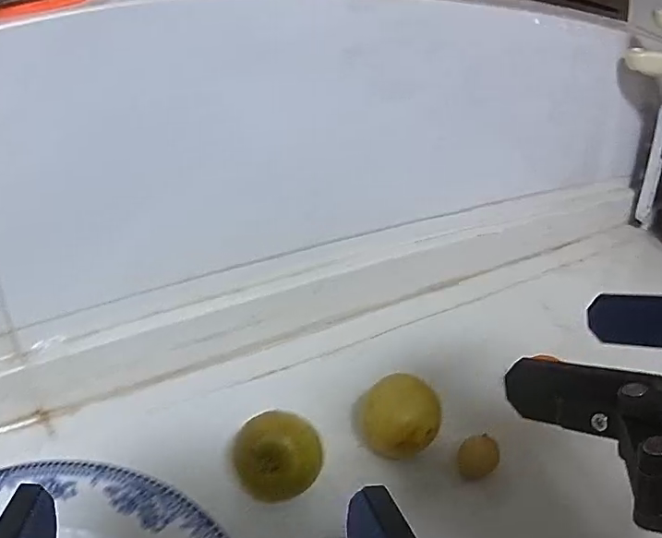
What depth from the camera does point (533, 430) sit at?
354 millimetres

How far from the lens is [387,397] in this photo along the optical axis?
12.28 inches

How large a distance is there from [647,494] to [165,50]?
29.5 cm

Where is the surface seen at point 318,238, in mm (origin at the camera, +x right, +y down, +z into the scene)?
(-9, -22, 412)

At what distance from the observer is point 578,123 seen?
0.54m

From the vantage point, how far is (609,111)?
0.57 metres

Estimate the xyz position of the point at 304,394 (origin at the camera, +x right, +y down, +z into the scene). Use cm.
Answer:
(-1.7, 8.3, 36.9)

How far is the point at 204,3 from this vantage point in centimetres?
28.7

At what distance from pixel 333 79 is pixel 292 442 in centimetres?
22.7

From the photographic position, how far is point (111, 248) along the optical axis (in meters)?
0.32

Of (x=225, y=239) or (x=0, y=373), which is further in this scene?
(x=225, y=239)

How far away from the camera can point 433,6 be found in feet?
1.23

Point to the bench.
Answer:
(516, 523)

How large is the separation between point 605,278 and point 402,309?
0.25 meters

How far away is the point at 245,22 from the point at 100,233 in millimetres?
151

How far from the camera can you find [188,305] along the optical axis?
0.37 metres

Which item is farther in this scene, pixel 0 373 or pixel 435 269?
pixel 435 269

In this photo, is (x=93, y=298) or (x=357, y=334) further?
(x=357, y=334)
